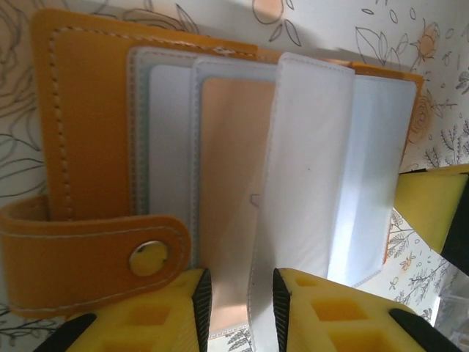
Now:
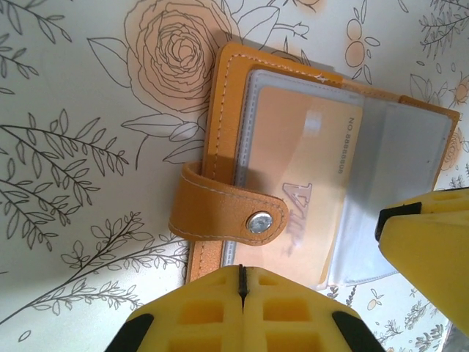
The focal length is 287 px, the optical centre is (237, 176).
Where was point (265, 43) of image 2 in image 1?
[108, 1]
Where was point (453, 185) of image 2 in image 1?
[429, 158]
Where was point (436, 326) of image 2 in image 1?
[424, 311]
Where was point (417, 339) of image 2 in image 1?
hidden
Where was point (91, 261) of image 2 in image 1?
out of view
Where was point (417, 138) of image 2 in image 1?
[370, 110]
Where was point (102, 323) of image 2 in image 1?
out of view
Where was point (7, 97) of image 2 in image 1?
out of view
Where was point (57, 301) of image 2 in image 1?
out of view
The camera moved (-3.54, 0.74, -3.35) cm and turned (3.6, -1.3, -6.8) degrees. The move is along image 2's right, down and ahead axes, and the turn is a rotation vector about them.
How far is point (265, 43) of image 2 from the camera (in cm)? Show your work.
Match in image 1: (108, 1)
Lens distortion: small
Without the rotation = (108, 1) rotated by (-3.6, 1.3, 6.8) degrees = (140, 13)
Shift in x = 140 − 265 = -125 px
Pixels from centre = 140 − 237 = -97 px
Depth = (focal length × move right − pixels from centre × move ahead) ÷ shift = (287 × (-3.54) − (-97) × (-3.35)) ÷ (-125) = (-1015.98 − 324.95) ÷ (-125) = -1340.93 ÷ (-125) = 10.7 cm
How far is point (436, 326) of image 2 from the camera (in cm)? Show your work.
Match in image 1: (424, 311)
Lens distortion: small
Without the rotation = (424, 311) rotated by (-3.6, 1.3, 6.8) degrees = (421, 359)
Shift in y = 359 − 326 = 33 px
Pixels from centre = 359 − 176 = 183 px
Depth = (focal length × move down − pixels from centre × move ahead) ÷ shift = (287 × 0.74 − 183 × (-3.35)) ÷ 33 = (212.38 − (-613.05)) ÷ 33 = 825.43 ÷ 33 = 25.0 cm
